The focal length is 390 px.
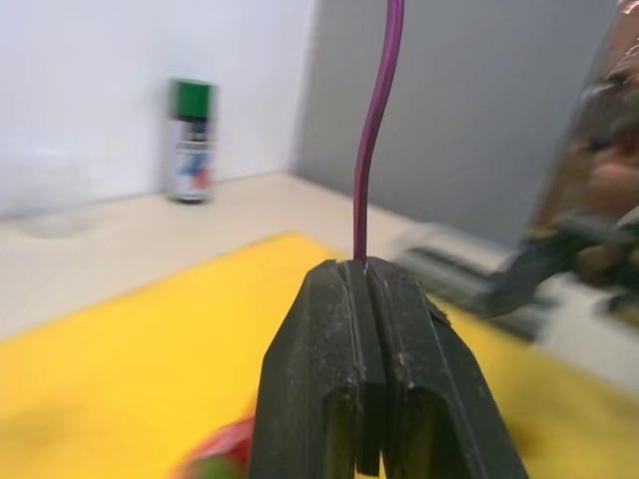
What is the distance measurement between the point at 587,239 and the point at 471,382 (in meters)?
0.171

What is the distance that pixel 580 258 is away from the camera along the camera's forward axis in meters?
0.197

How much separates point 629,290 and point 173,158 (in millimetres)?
594

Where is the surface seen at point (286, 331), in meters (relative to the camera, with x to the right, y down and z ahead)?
(-0.005, 0.016, 0.068)

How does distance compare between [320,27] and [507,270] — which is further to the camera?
[320,27]

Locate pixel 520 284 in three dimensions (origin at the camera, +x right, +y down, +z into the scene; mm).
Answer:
(97, 21, 187)

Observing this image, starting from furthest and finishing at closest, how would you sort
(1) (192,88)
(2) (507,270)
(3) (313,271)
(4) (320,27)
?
(4) (320,27)
(1) (192,88)
(2) (507,270)
(3) (313,271)

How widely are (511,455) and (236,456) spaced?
0.145 metres

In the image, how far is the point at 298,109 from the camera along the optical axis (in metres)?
0.880

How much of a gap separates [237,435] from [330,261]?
0.132m

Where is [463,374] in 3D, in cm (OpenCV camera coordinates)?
(2.3, 2.1, 6.2)

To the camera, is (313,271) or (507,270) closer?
(313,271)

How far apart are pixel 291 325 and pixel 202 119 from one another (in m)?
0.588

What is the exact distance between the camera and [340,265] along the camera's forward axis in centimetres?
8.4

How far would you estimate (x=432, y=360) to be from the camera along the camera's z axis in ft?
0.199

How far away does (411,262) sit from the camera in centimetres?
51.4

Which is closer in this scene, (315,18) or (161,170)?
(161,170)

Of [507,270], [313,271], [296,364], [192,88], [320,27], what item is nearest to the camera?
[296,364]

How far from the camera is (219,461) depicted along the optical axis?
16.7 centimetres

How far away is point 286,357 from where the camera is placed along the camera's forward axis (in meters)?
0.062

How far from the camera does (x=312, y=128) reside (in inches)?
34.91

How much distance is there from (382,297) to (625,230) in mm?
168

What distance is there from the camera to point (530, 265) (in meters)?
0.196
